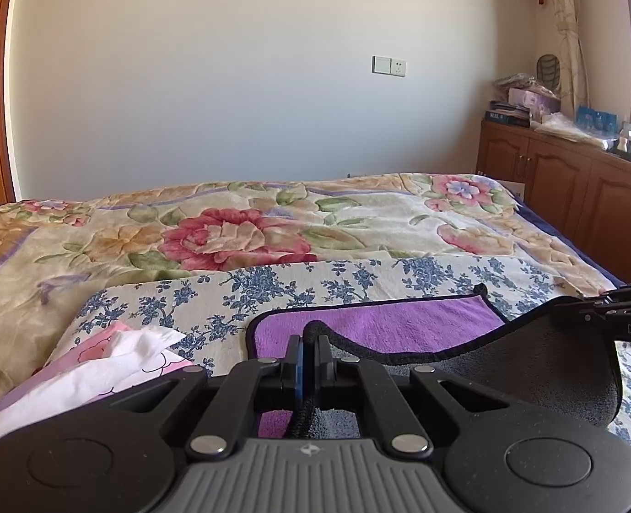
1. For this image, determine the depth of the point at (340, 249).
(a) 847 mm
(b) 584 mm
b
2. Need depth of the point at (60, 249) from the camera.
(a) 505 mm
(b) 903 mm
a
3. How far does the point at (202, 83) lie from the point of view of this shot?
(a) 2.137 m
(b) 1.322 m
b
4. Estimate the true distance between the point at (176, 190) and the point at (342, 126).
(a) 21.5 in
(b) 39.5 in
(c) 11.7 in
b
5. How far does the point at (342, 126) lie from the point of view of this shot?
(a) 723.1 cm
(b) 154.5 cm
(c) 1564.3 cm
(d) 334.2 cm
b
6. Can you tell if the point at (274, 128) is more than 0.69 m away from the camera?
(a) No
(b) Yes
b
